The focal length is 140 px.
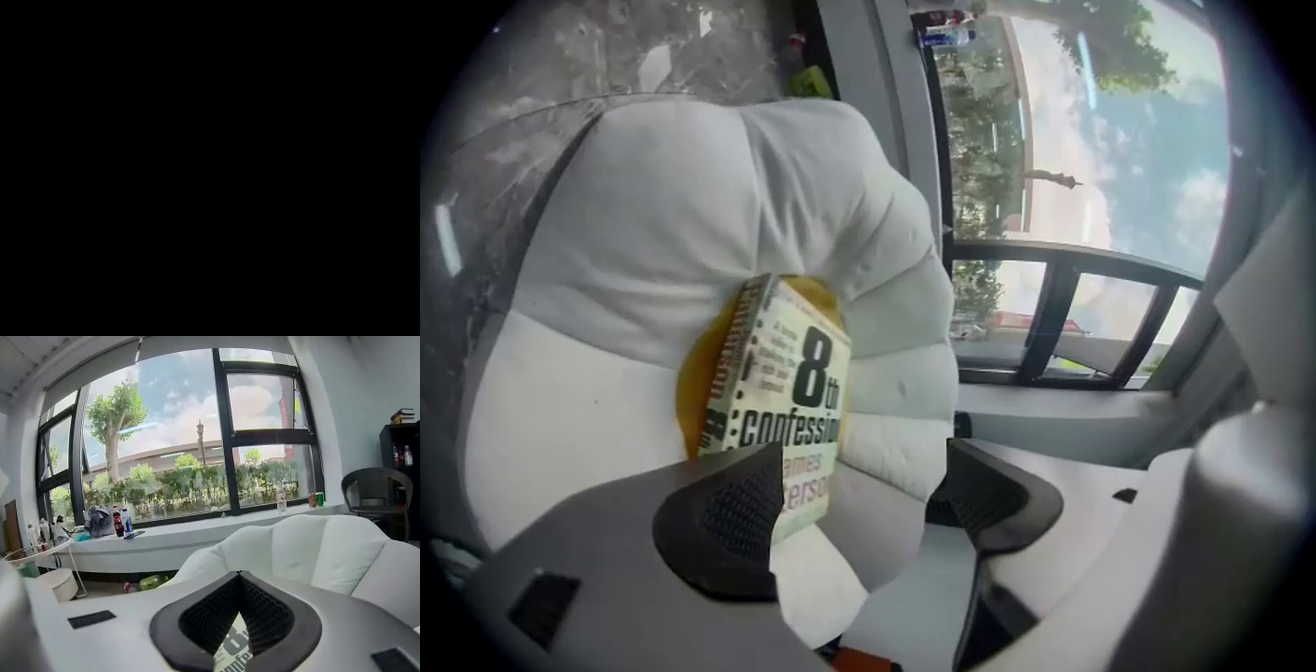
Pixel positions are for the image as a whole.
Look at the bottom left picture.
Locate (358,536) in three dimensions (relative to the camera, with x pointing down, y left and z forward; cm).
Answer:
(11.1, -48.1, 30.3)

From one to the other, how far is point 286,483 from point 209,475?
0.761m

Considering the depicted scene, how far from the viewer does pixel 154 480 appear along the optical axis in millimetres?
1318

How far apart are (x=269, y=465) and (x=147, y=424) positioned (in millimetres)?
1253

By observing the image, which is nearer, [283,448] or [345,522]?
[345,522]

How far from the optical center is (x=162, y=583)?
0.944 meters

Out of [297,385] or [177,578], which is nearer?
[177,578]

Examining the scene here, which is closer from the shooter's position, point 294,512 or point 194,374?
point 294,512

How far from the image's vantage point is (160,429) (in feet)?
4.133

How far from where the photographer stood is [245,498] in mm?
1283

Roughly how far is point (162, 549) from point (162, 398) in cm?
138.4

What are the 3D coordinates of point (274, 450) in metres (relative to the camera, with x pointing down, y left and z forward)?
(-0.526, -0.602, 1.220)

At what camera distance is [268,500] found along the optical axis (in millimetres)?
1275

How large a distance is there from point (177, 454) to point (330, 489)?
57.63 inches

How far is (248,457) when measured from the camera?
48.84 inches

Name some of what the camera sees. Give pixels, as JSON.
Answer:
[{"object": "black cabinet", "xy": [410, 472]}, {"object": "wide window", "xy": [174, 433]}]

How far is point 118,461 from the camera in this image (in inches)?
51.99

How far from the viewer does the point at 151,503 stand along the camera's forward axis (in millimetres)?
1343
